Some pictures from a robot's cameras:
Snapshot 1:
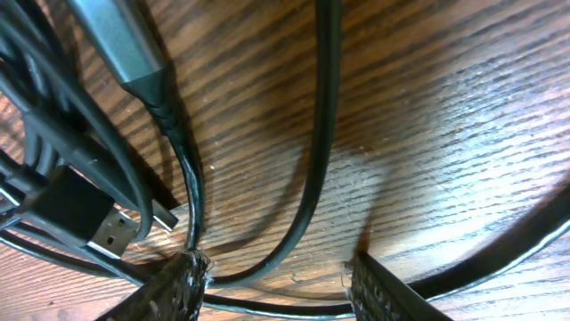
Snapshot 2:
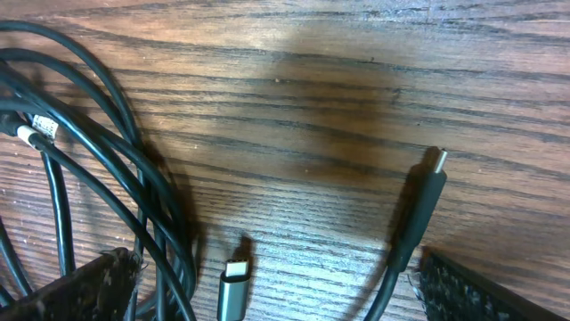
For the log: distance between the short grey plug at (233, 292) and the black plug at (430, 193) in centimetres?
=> 8.0
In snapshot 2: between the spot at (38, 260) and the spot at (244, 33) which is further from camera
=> spot at (38, 260)
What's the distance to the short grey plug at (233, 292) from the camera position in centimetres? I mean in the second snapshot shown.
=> 11.1
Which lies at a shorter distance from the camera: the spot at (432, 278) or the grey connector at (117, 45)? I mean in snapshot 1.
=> grey connector at (117, 45)
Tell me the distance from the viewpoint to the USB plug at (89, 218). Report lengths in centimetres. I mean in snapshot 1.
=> 8.9
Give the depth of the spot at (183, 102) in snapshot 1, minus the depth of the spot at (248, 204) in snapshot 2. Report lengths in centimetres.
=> -3.3
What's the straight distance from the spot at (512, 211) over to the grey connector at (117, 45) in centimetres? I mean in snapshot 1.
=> 10.2
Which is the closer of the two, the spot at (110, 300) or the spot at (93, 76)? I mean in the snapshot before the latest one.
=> spot at (93, 76)
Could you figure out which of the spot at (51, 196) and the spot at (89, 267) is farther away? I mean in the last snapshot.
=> spot at (51, 196)
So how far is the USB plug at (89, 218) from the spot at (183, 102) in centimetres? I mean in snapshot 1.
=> 5.0
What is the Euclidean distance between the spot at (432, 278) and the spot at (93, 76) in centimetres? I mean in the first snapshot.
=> 11.7
